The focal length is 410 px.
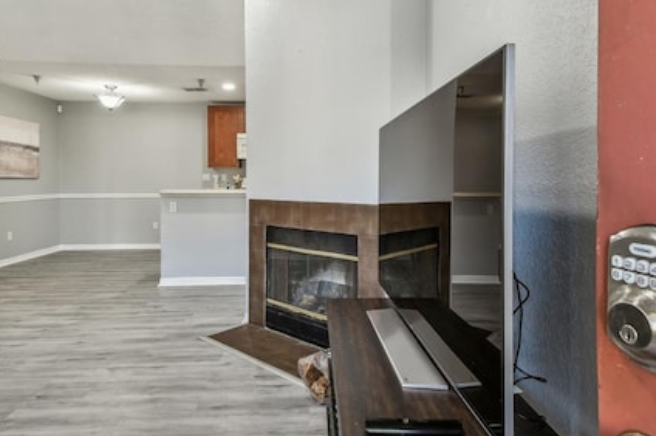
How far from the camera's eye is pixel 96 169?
6563 millimetres

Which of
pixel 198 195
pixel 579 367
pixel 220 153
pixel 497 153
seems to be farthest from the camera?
pixel 220 153

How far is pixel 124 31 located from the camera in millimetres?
3735

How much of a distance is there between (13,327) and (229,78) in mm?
3217

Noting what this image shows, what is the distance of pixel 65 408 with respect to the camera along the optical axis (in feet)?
7.10

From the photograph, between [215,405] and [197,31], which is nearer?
[215,405]

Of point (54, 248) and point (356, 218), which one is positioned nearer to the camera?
point (356, 218)

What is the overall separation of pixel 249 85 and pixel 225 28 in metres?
1.14

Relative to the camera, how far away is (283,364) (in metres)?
2.56

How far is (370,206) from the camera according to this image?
233cm

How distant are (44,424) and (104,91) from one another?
4757 mm

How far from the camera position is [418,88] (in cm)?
217

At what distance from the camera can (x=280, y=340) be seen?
2.88m

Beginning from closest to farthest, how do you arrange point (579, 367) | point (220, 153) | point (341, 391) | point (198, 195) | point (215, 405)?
1. point (579, 367)
2. point (341, 391)
3. point (215, 405)
4. point (198, 195)
5. point (220, 153)

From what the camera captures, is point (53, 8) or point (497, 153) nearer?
point (497, 153)

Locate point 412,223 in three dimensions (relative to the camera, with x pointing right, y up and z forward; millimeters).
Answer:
(299, -14, 1467)

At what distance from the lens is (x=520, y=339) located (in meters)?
1.09

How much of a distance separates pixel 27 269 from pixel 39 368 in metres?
3.33

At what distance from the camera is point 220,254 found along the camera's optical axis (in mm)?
4502

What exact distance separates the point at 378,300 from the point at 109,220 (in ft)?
20.0

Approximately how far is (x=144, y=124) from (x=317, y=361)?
5597 mm

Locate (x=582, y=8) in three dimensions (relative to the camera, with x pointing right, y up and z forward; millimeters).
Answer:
(539, 445, 833)

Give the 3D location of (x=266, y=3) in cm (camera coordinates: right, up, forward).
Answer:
(-44, 154, 281)
